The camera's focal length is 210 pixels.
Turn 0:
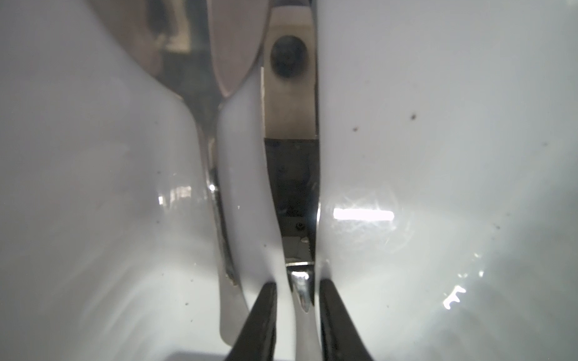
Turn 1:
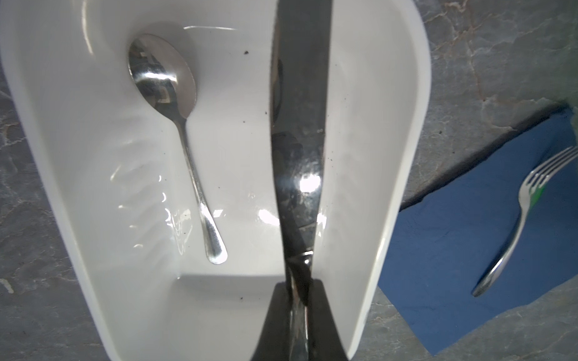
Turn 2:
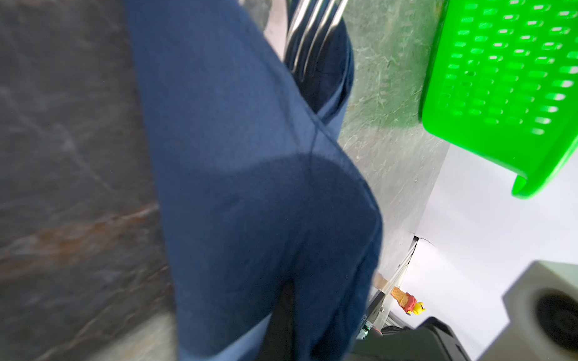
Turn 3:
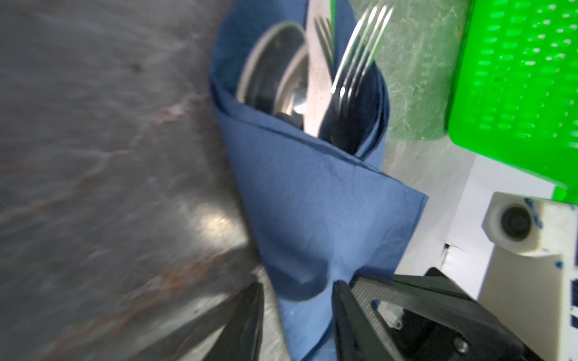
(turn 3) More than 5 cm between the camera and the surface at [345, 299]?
Yes.
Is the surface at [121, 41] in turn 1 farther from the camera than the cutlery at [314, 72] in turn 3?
Yes.
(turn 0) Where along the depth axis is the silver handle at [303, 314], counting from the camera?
10.4 cm.
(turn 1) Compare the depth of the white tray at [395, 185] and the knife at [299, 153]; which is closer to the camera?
The knife.
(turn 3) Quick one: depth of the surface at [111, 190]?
5.3 cm.
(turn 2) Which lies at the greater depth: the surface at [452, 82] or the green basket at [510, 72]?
The surface at [452, 82].
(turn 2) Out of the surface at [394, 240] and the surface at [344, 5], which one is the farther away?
The surface at [394, 240].
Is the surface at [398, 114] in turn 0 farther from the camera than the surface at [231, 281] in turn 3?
No.
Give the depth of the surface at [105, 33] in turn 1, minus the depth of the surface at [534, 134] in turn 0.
6.2 cm.
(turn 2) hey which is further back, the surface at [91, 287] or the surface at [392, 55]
The surface at [392, 55].
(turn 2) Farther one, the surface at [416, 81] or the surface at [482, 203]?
The surface at [482, 203].
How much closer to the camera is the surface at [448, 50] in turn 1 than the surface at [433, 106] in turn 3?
3.3 cm.
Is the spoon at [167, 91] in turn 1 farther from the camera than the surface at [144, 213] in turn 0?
Yes.
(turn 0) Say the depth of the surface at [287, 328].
11.2 cm.
